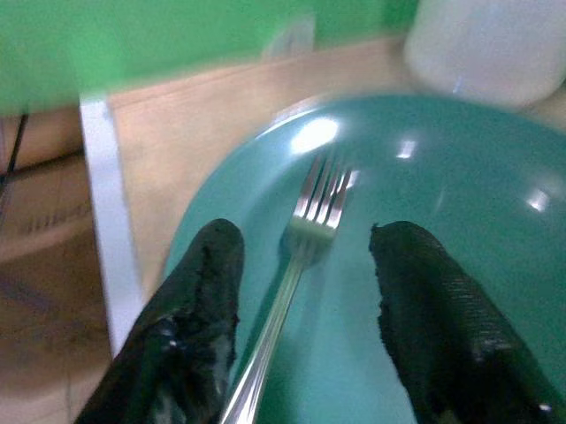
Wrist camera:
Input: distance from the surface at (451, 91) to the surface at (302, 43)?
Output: Somewhere around 4.7 in.
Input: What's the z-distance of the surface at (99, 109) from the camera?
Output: Estimated at 10.2 in.
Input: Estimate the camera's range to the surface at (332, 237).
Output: Around 7.1 in.
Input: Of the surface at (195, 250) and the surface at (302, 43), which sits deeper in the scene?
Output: The more distant is the surface at (302, 43).
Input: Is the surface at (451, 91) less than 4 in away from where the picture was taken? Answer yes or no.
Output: No
